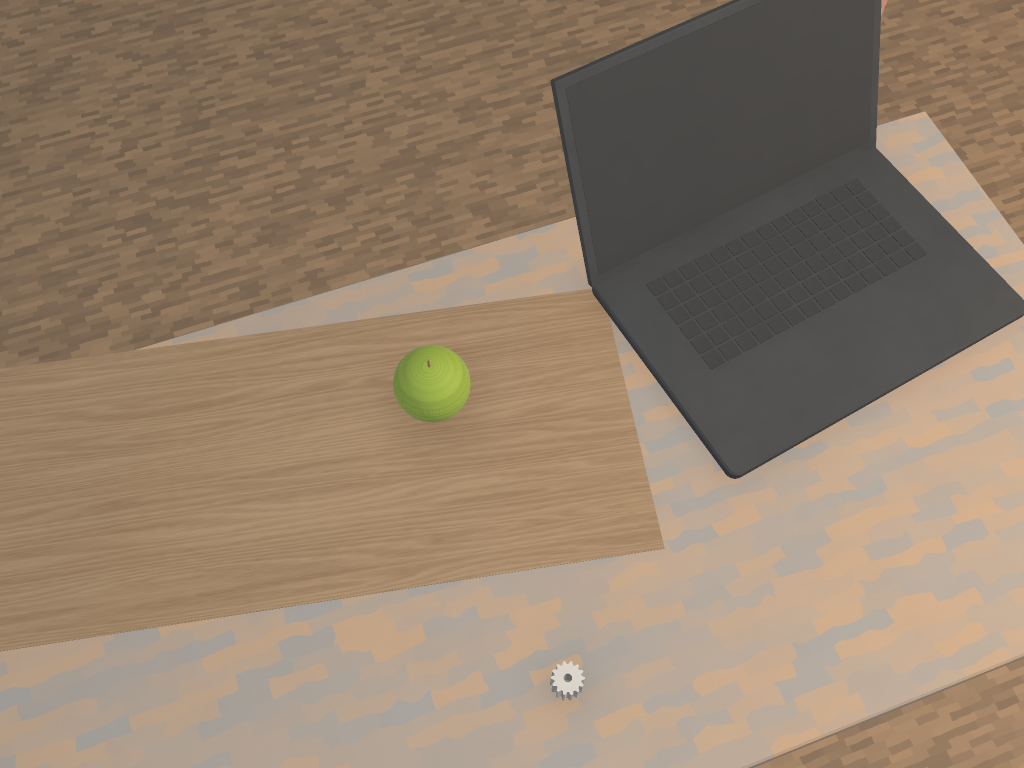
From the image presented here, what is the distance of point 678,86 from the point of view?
3.088 ft

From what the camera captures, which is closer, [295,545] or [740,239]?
[295,545]

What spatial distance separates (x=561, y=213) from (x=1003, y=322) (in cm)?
112.7

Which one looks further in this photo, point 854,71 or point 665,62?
point 854,71

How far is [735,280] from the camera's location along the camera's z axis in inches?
40.28

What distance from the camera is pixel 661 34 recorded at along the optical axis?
2.973 ft

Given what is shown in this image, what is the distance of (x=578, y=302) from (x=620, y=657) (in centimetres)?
35.0

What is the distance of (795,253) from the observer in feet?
3.410

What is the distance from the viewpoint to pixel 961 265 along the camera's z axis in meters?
1.032

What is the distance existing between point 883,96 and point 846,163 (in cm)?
121.0

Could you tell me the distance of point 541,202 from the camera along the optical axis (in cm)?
203.9

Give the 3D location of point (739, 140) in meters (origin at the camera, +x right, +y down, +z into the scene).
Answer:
(0.221, -0.237, 1.010)

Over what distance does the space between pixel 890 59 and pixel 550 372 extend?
1.602m

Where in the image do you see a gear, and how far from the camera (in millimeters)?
[569,675], 838 millimeters

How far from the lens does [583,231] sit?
980 mm

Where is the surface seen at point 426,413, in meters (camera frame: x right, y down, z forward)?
(-0.076, 0.026, 0.925)

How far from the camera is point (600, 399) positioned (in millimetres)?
976

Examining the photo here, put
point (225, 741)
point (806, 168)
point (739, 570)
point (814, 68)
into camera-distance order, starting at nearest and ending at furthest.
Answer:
point (225, 741), point (739, 570), point (814, 68), point (806, 168)
